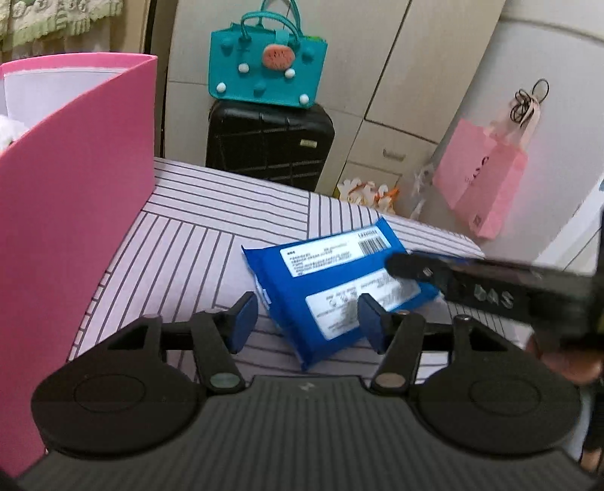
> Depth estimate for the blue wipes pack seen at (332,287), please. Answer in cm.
It's about 17.9 cm away.
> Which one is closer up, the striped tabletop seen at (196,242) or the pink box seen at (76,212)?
It's the pink box.
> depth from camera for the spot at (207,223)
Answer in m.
Depth: 0.203 m.
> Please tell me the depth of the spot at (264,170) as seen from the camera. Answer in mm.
It's about 807 mm away.
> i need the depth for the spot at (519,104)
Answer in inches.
Maybe 22.2 in.
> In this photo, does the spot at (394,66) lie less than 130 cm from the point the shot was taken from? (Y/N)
Y
